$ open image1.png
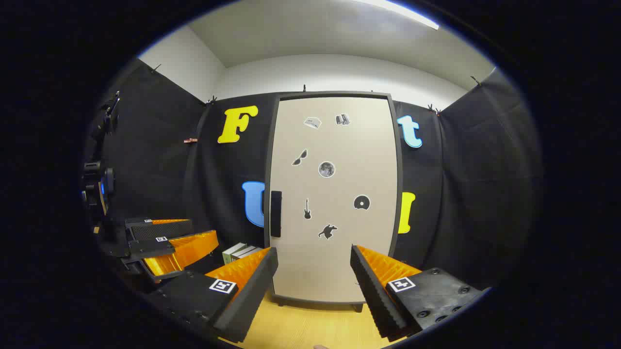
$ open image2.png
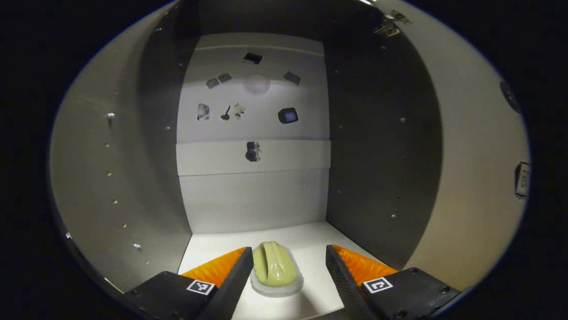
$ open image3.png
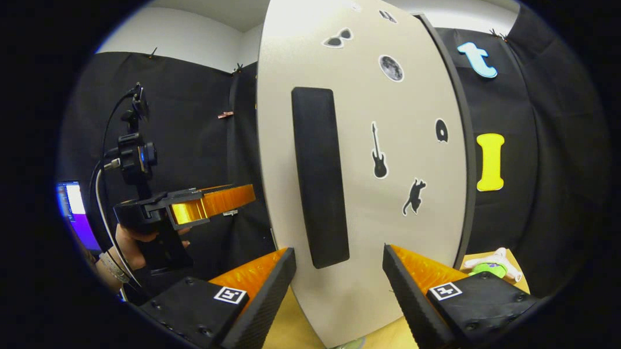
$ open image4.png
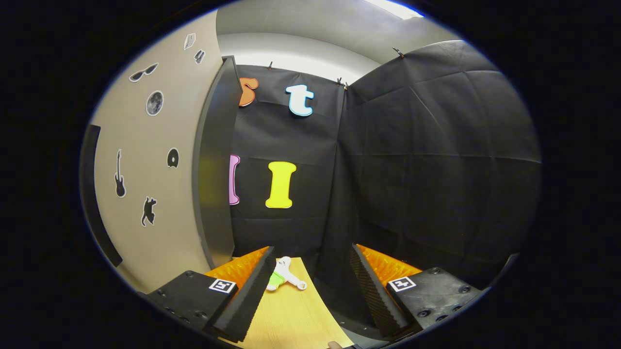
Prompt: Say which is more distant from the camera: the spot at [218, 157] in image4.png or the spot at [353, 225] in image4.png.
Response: the spot at [353, 225] in image4.png

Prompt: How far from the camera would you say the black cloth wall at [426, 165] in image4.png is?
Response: approximately 18.8 cm

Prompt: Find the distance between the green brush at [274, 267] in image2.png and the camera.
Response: approximately 17.9 cm

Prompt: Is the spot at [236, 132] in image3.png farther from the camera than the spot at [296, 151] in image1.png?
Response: yes

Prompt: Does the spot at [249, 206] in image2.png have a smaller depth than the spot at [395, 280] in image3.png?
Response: no

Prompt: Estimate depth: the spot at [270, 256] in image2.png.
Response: approximately 20.0 cm

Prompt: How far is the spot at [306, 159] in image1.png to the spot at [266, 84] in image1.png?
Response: approximately 117.1 cm

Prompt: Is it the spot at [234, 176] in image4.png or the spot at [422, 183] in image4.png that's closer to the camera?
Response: the spot at [422, 183] in image4.png

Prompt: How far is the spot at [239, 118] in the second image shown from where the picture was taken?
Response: approximately 33.3 cm

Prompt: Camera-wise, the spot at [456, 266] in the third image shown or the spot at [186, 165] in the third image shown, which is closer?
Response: the spot at [456, 266] in the third image shown

